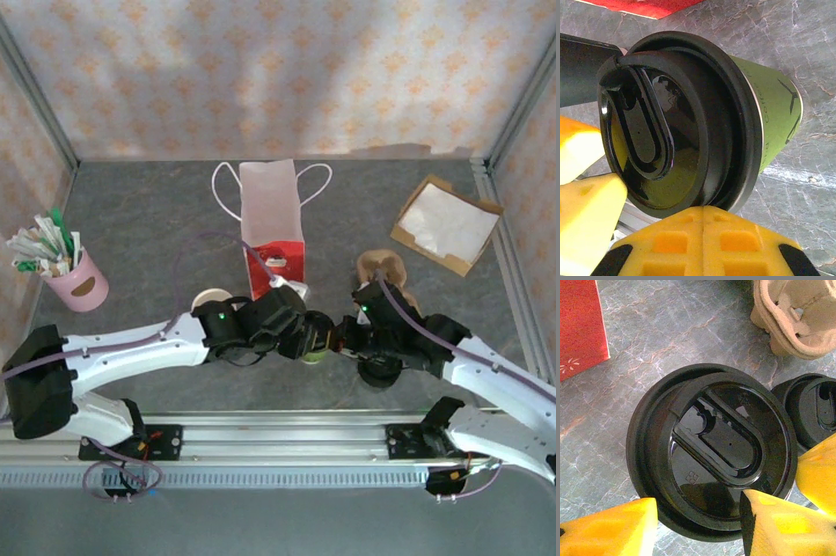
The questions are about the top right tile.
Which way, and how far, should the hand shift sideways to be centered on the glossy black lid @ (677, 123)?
About 11 millimetres to the left, I think.
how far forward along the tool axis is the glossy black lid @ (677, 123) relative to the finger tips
Estimated 16 millimetres.
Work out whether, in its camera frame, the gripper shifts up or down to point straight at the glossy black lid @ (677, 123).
Shift up, then it points at the glossy black lid @ (677, 123).
